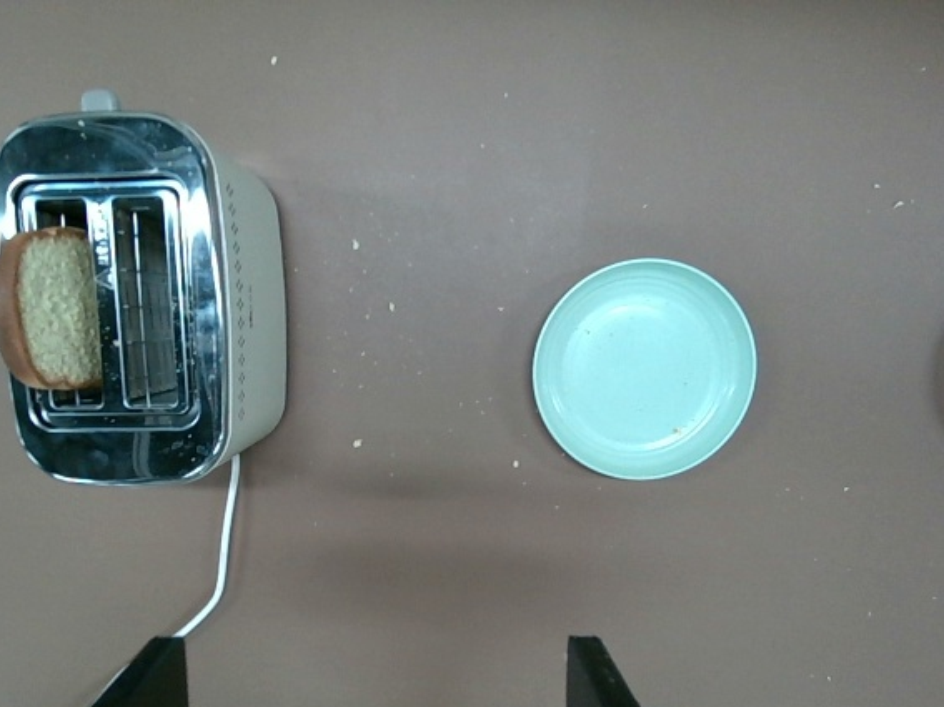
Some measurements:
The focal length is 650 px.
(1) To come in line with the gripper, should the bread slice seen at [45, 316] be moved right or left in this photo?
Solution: right
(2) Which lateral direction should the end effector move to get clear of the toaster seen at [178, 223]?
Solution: right
